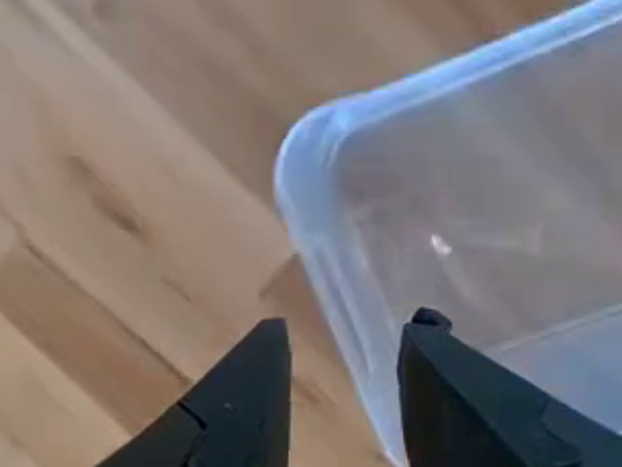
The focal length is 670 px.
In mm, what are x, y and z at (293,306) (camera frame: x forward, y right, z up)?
(316, -9, -34)

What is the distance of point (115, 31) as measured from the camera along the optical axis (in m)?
0.298

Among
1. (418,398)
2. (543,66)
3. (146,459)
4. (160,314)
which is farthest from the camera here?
(160,314)

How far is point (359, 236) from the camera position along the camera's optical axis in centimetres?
30.8

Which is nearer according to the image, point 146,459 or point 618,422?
point 146,459

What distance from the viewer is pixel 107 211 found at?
1.027ft

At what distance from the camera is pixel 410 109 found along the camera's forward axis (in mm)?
296

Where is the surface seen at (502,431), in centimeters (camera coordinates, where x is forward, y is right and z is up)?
(6.9, 2.0, -2.0)

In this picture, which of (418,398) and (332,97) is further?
(332,97)

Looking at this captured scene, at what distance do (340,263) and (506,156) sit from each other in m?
0.088

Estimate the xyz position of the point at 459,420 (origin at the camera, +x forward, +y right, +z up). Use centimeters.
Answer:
(7.8, 1.7, -2.2)

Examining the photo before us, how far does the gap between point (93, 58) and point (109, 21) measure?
0.060 feet

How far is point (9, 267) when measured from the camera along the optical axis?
0.321m

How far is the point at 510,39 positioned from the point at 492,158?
51mm

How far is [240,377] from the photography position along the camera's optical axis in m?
0.081

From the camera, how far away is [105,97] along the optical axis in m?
0.303

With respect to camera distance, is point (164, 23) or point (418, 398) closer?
point (418, 398)

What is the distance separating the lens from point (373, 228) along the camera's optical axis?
306 millimetres

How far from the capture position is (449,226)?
11.97 inches

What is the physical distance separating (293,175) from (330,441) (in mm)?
131

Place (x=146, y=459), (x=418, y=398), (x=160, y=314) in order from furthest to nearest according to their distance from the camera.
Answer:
1. (x=160, y=314)
2. (x=418, y=398)
3. (x=146, y=459)

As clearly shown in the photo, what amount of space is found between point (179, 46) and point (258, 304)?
0.124 m

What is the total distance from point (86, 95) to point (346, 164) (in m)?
0.125
